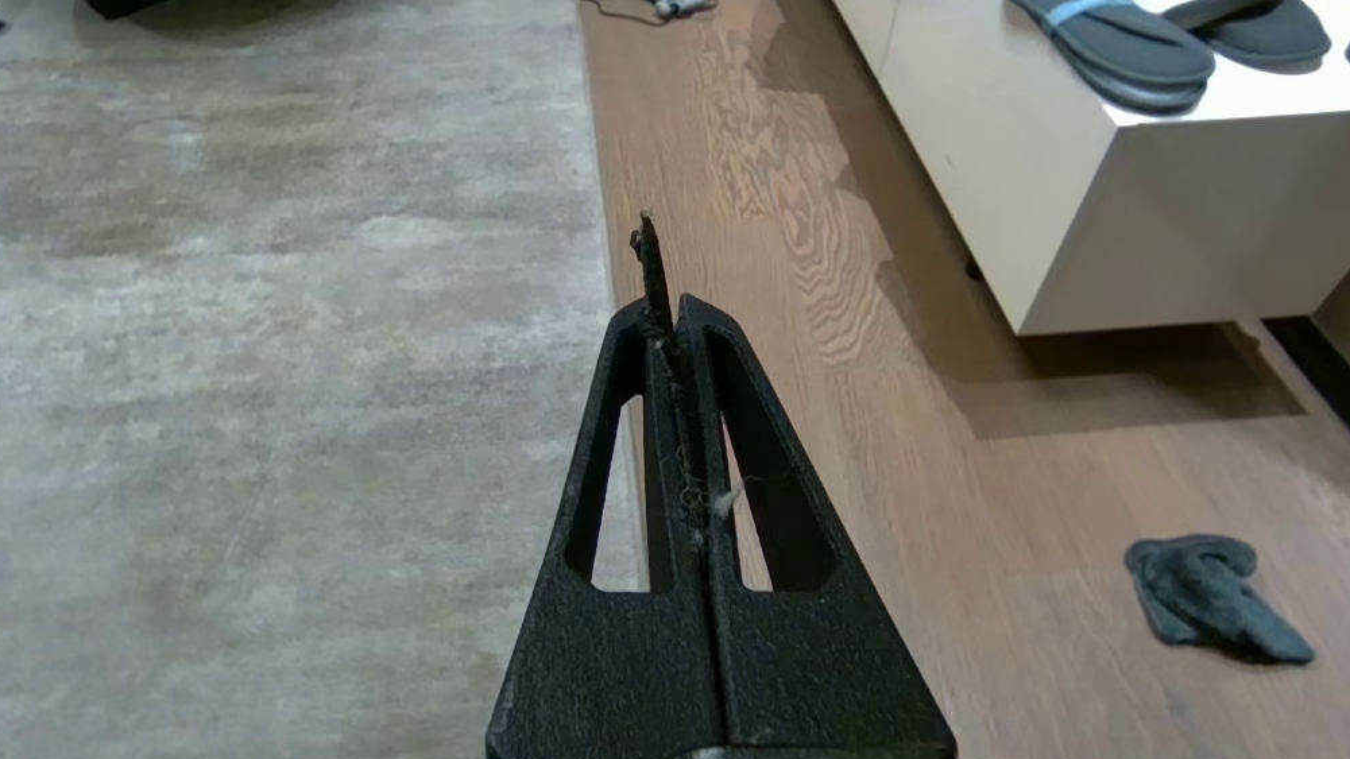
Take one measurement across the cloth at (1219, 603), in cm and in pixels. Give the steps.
Real span ≈ 11.8 cm
Edges: (1211, 647), (1232, 538)
Span in pixels = sqrt((1232 - 1211)^2 + (647 - 538)^2) = 111 px
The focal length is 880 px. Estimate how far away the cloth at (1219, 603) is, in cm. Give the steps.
Depth = focal length * real span / span in pixels = 880 * 11.8 / 111 = 93.5 cm
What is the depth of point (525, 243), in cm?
130.6
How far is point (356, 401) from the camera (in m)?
1.113
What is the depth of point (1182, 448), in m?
1.049
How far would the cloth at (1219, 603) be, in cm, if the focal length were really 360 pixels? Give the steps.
Depth = focal length * real span / span in pixels = 360 * 11.8 / 111 = 38.3 cm
